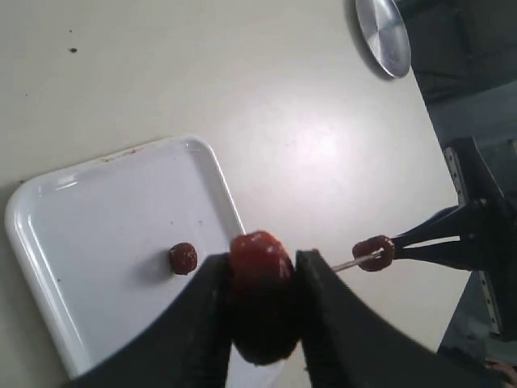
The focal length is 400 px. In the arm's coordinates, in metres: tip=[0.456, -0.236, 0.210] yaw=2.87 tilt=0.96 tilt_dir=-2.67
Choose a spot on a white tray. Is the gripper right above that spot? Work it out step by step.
White tray: at (97, 203)
Where the gripper would land: (16, 274)
Gap right in the image ≈ 0.050 m
Gap up in the image ≈ 0.054 m
Image right, in the arm's axes = (cos(yaw), sin(yaw)) = (cos(2.87), sin(2.87)) = (-0.963, 0.268)
Image up, in the arm's axes = (-sin(yaw), cos(yaw)) = (-0.268, -0.963)
Move = gap right * image right + gap up * image up = 0.050 * (-0.963, 0.268) + 0.054 * (-0.268, -0.963) = (-0.063, -0.039) m
Target = tip + move = (0.456, -0.236) + (-0.063, -0.039) = (0.393, -0.275) m
Distance to move = sqrt((-0.063)^2 + (-0.039)^2) = 0.074 m
Lined up (within 0.02 m)? 0.074 >= 0.02, so no
